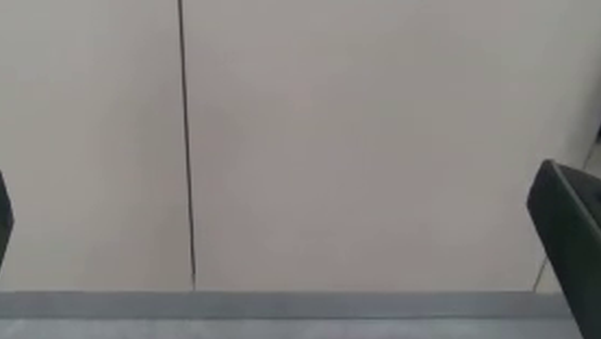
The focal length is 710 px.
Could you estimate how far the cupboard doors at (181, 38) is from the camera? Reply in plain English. 0.625 m, roughly.
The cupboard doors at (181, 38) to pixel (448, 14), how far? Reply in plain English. Approximately 0.233 m.
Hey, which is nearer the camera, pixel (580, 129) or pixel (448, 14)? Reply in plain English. Pixel (448, 14), by the look of it.
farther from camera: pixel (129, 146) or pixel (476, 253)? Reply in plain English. Pixel (476, 253) lies farther out.
